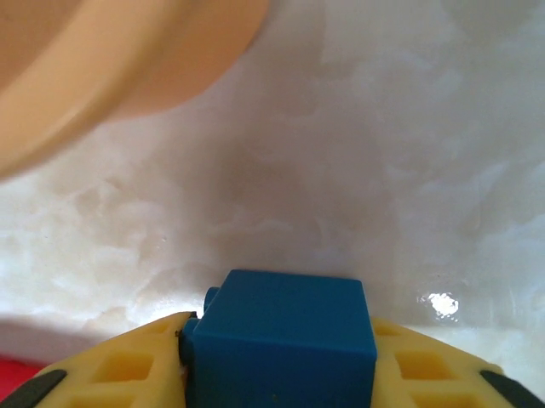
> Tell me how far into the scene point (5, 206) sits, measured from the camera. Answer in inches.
4.2 inches
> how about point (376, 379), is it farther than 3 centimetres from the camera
Yes
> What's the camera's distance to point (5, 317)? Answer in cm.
12.0 centimetres
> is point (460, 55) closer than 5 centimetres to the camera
No
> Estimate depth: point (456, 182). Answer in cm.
8.8 centimetres
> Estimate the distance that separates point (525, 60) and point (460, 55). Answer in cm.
1.5 centimetres
